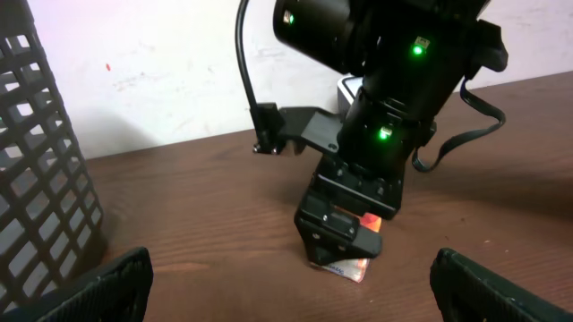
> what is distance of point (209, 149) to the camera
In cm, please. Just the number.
57.5
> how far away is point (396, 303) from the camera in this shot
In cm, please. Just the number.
26.2
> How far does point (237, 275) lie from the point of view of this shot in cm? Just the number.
31.0
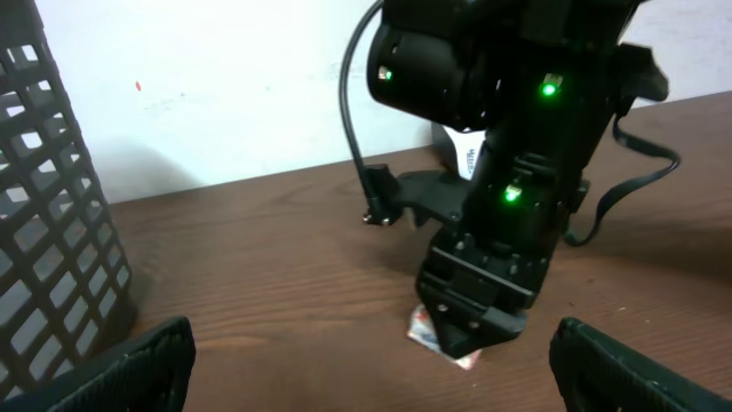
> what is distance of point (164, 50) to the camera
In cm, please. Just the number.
51.3
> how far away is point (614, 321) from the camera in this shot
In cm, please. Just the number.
29.8
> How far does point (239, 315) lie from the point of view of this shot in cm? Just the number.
35.6
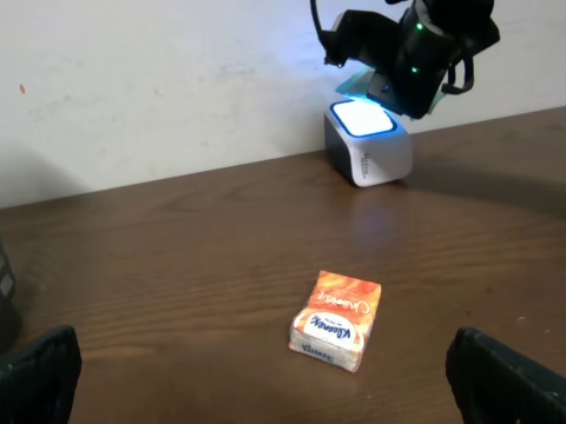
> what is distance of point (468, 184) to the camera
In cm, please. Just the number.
51.3
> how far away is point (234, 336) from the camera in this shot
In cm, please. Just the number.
32.6
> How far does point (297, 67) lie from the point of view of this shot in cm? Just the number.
58.4
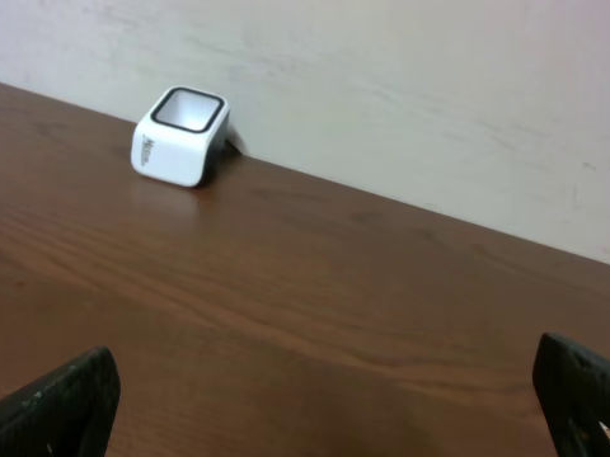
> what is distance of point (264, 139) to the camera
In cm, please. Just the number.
61.9
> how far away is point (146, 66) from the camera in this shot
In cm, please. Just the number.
60.4
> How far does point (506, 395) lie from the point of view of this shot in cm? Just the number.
33.6
